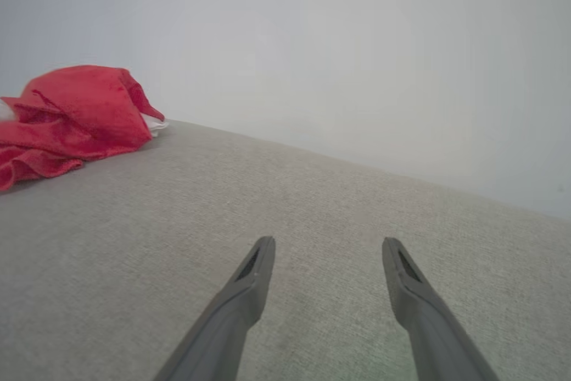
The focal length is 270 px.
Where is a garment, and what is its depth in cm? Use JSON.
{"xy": [67, 114], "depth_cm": 28.0}
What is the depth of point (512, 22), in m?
0.379
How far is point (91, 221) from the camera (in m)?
0.220
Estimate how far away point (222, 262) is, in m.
0.188
